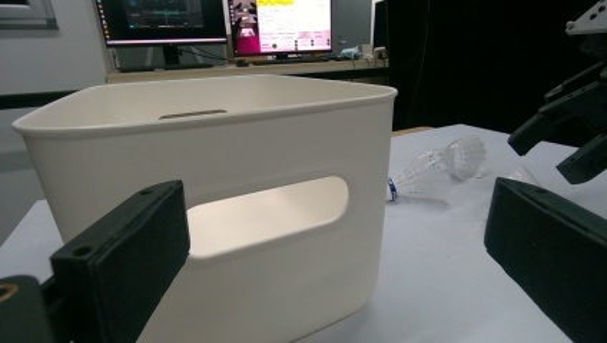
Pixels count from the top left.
how far the white bin at [215, 177] from point [513, 260]
Round it.
0.11 m

Which is at a greater distance from the camera, the white bin at [215, 177] or point [156, 199]?
the white bin at [215, 177]

Quick check: how far is point [156, 199] from point [277, 223]? Round it.
0.25 m

Give me the direct distance from point [173, 145] to point [467, 180]. Round it.
0.41 m

